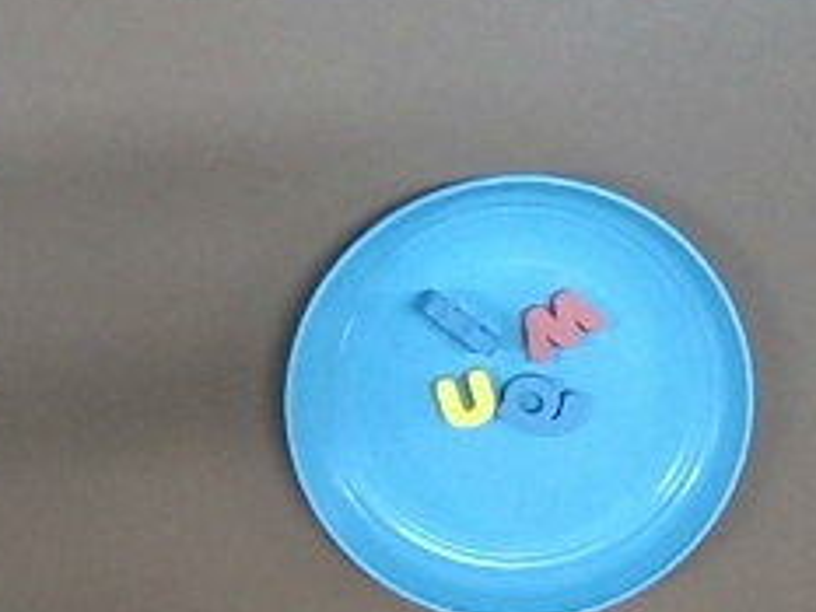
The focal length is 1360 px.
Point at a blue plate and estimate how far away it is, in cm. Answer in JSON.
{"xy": [530, 515], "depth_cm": 59.9}
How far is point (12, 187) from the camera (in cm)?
58.1
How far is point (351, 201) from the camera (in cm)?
58.1
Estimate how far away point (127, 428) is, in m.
0.60
